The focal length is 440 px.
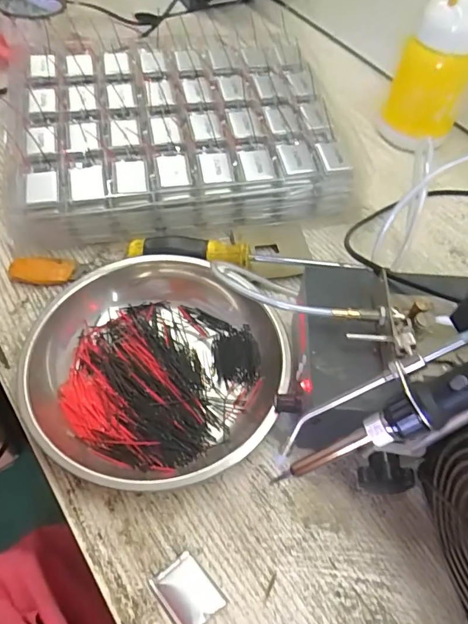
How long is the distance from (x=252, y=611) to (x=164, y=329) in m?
0.215

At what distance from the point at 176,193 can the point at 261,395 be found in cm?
19.4

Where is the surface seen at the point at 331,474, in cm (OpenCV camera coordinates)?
(6.9, 11.5, 30.0)

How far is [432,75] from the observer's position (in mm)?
467

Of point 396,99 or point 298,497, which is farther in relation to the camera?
point 396,99

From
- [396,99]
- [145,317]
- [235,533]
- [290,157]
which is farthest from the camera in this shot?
[396,99]

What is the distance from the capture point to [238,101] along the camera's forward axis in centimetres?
47.5

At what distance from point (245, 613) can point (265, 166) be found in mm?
355

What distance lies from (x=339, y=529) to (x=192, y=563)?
9.9 cm

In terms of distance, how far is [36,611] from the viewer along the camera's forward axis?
0.329 metres

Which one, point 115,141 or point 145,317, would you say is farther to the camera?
point 115,141

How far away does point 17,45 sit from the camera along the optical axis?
57.7 cm

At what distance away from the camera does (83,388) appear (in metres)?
0.327

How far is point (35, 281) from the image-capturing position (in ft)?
1.272

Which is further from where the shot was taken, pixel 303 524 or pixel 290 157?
pixel 290 157

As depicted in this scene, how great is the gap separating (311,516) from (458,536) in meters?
0.089

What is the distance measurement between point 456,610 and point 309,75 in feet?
1.616

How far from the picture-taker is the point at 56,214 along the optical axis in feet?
1.281

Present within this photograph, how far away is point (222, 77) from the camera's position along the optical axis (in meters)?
0.498

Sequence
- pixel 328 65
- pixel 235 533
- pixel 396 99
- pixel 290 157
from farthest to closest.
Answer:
pixel 328 65 > pixel 396 99 > pixel 290 157 > pixel 235 533

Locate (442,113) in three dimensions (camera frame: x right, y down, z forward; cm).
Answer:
(21.2, -19.8, 47.1)

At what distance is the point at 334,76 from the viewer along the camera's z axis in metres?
0.612

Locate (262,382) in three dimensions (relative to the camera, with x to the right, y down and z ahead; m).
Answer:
(0.022, 0.055, 0.336)
